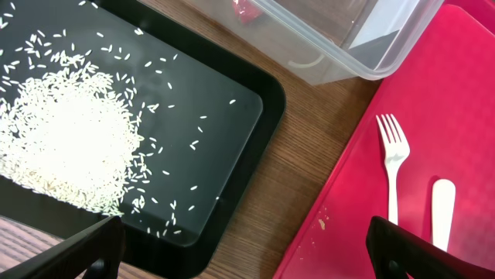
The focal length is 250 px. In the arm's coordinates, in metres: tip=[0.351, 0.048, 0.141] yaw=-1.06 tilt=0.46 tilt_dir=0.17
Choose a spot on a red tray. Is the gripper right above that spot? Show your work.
Red tray: pixel (437, 94)
Going straight down, the gripper lands at: (221, 171)
Offset right in the picture ≈ 0.241 m
Offset up in the picture ≈ 0.083 m
Picture right, in the arm's axes = (cos(yaw), sin(yaw)) = (cos(-1.06), sin(-1.06)) = (0.489, -0.872)
Picture up, in the arm's axes = (-sin(yaw), cos(yaw)) = (0.872, 0.489)
Move = offset right * picture right + offset up * picture up = 0.241 * (0.489, -0.872) + 0.083 * (0.872, 0.489) = (0.190, -0.170) m
New position = tip + move = (0.351, 0.048) + (0.190, -0.170) = (0.541, -0.122) m
Distance to move = sqrt(0.190^2 + (-0.170)^2) = 0.255 m
Lined up (within 0.02 m)? 0.255 >= 0.02, so no
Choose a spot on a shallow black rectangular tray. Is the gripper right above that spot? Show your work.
Shallow black rectangular tray: pixel (175, 259)
Going straight down, the gripper lands at: (221, 171)
Offset right in the picture ≈ -0.042 m
Offset up in the picture ≈ -0.076 m
Picture right, in the arm's axes = (cos(yaw), sin(yaw)) = (cos(-1.06), sin(-1.06)) = (0.489, -0.872)
Picture up, in the arm's axes = (-sin(yaw), cos(yaw)) = (0.872, 0.489)
Move = offset right * picture right + offset up * picture up = -0.042 * (0.489, -0.872) + (-0.076) * (0.872, 0.489) = (-0.087, -0.001) m
New position = tip + move = (0.351, 0.048) + (-0.087, -0.001) = (0.264, 0.047) m
Distance to move = sqrt((-0.087)^2 + (-0.001)^2) = 0.087 m
Lined up (within 0.02 m)? 0.087 >= 0.02, so no
